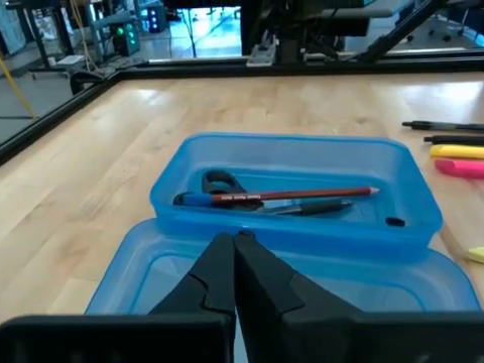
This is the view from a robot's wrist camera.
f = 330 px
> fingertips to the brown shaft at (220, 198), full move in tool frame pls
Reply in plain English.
Move 11 mm right, 60 mm down and 187 mm forward.
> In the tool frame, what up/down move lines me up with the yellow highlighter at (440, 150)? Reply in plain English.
Shift 29 mm down.
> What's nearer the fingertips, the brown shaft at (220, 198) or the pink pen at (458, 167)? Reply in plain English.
The brown shaft sits closer.
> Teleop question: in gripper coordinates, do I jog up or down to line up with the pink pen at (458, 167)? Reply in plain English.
To aim directly at the pink pen at (458, 167), the end effector must shift, in its own frame, down.
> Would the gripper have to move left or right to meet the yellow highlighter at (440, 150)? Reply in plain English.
Right, as far as I can tell.
